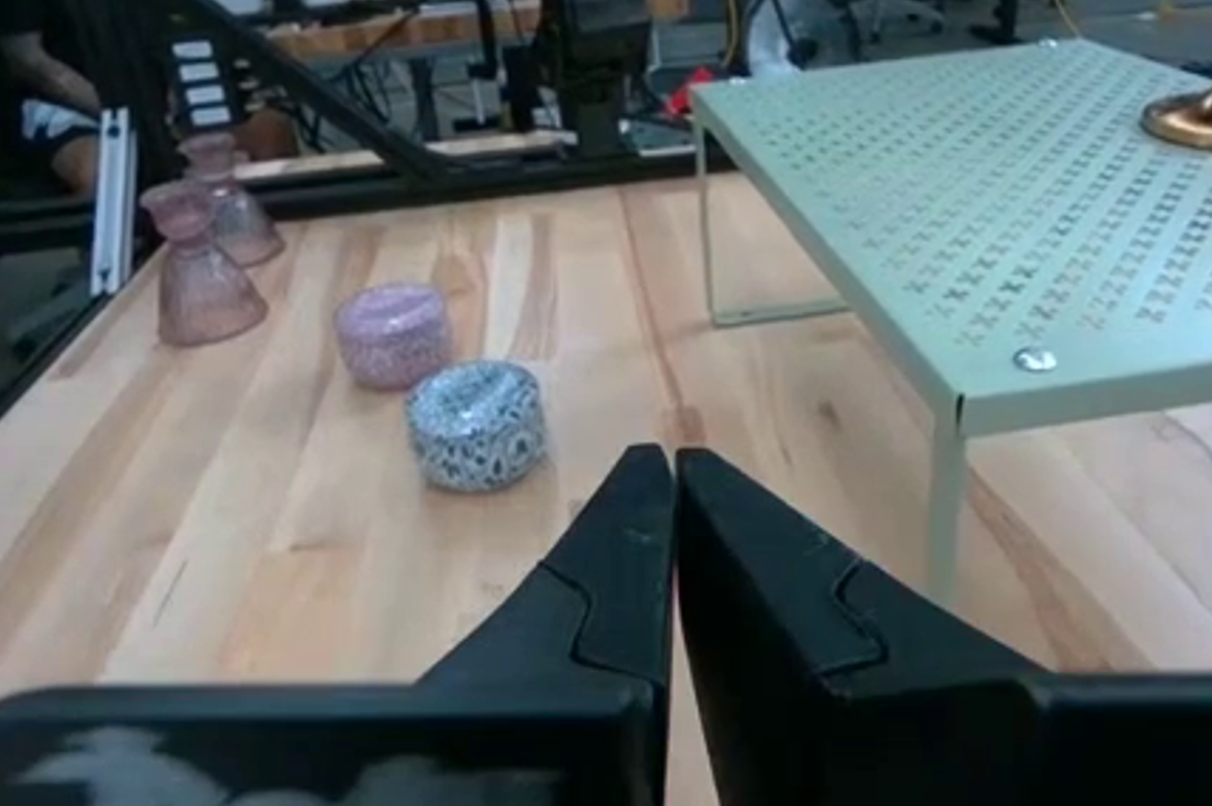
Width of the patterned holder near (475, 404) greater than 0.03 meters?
yes
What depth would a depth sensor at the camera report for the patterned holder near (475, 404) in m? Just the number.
0.400
